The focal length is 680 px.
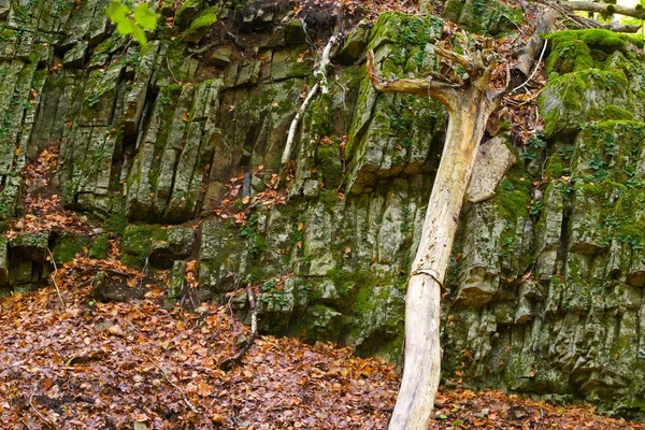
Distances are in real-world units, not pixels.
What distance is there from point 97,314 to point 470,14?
9.43m

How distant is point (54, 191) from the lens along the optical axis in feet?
39.3

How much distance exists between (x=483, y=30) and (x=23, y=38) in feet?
30.3

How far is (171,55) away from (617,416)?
32.4 ft

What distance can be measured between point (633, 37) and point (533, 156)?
6.02m

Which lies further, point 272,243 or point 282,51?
point 282,51

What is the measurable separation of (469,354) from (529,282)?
129cm

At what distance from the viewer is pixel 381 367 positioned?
30.9ft

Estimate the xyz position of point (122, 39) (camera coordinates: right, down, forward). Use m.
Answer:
(-3.97, -3.48, 13.57)

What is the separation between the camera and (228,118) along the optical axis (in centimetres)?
1248

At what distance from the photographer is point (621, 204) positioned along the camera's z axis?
9445mm

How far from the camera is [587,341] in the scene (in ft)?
28.9

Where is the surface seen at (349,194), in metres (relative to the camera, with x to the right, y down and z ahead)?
(0.43, -0.33, 10.73)

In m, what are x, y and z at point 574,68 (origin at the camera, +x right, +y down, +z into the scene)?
(4.47, -2.60, 12.15)

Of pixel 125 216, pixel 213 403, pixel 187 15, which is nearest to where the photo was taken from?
pixel 213 403

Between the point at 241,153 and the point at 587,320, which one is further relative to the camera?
the point at 241,153

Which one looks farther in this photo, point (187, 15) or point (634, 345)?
point (187, 15)

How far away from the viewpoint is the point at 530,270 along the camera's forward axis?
955 centimetres

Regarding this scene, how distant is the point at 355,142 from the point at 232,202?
2304 millimetres

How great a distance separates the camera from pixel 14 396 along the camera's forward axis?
7340 mm

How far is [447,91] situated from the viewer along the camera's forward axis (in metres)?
9.62

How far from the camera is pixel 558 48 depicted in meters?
12.6

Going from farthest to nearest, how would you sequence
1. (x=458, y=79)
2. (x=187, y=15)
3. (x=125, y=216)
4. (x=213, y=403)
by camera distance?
(x=187, y=15) → (x=125, y=216) → (x=458, y=79) → (x=213, y=403)
